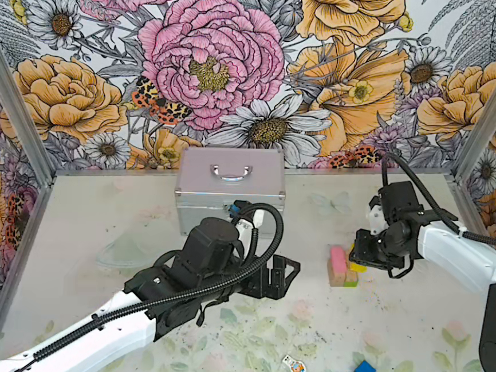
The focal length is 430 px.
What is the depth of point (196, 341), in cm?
92.0
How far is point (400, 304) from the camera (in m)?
0.977
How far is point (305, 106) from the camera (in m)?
1.115
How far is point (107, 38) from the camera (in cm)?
97.1
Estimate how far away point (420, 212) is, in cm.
70.7
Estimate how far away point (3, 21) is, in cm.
93.7
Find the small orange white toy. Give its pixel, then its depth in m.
(298, 367), 0.869 m
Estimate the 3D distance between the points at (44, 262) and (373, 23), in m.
0.938
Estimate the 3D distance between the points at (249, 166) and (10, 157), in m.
0.605
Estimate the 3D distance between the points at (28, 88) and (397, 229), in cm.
91.3
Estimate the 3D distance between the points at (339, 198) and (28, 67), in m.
0.843
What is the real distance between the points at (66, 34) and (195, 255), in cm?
67.8
